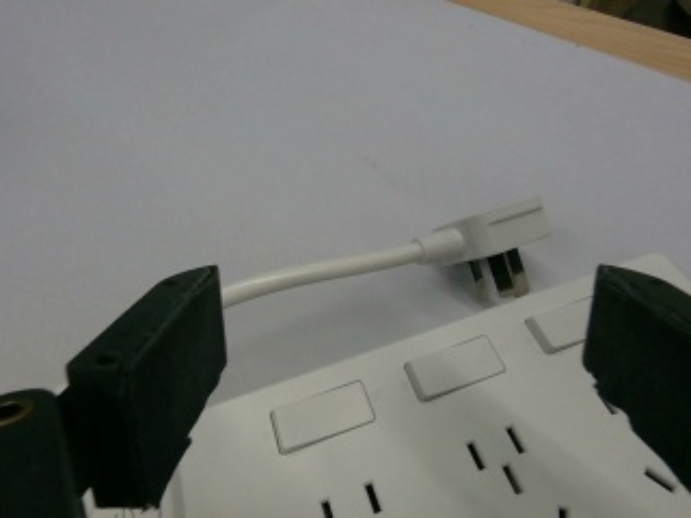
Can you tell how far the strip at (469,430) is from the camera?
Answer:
13.5 cm.
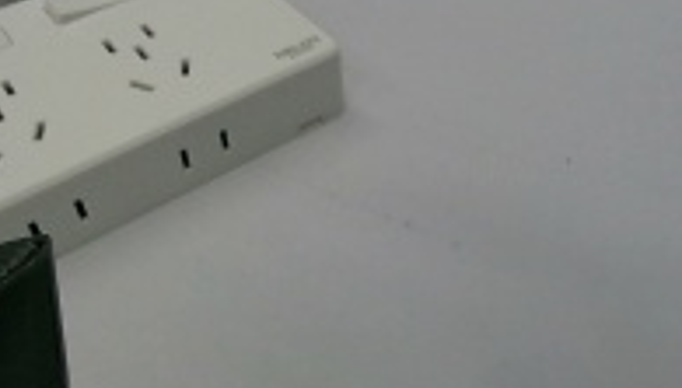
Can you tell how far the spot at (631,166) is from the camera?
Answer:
21.8 cm.
